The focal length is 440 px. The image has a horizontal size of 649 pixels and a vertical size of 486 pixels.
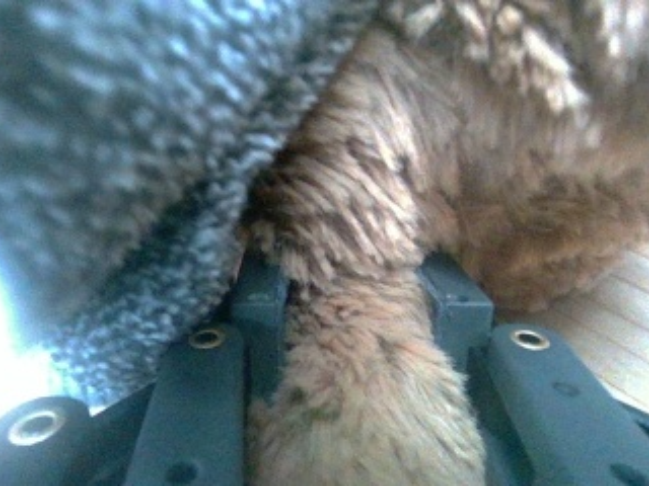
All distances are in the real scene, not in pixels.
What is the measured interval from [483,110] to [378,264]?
32mm

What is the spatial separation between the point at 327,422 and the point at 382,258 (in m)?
0.029

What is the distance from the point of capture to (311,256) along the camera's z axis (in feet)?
0.256

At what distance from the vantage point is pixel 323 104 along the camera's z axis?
0.072 meters

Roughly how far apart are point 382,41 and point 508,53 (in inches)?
0.73

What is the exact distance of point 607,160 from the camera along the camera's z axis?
7.5 cm

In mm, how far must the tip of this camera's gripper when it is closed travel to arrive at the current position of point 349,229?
37

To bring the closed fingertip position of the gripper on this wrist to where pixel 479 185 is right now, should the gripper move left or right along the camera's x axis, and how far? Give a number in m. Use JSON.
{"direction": "right", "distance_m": 0.024}

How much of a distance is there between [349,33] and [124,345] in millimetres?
60

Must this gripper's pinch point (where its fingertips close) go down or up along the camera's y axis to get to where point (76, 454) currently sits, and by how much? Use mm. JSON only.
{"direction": "down", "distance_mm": 20}

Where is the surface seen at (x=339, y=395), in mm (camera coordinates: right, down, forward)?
(2, 23, 67)

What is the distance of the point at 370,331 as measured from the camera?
0.073 m

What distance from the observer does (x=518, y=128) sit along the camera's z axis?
7.6 cm

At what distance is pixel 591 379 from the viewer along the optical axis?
62 millimetres

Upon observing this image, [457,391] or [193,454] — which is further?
[457,391]

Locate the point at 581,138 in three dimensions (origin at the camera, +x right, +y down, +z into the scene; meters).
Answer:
(0.041, -0.017, 0.072)

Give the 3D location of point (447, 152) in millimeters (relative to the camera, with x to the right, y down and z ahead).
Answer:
(21, -15, 76)

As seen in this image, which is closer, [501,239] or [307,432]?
[307,432]

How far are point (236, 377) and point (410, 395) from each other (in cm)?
2.6

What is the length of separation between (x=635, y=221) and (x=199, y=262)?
0.077 meters

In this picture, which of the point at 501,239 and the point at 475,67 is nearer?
the point at 475,67

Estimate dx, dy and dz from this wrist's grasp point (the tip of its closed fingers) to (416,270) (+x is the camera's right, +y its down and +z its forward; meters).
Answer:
(0.014, -0.001, -0.030)

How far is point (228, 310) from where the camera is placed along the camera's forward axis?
73mm

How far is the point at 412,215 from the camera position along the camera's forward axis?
0.079m

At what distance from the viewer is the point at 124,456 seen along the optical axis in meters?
0.061
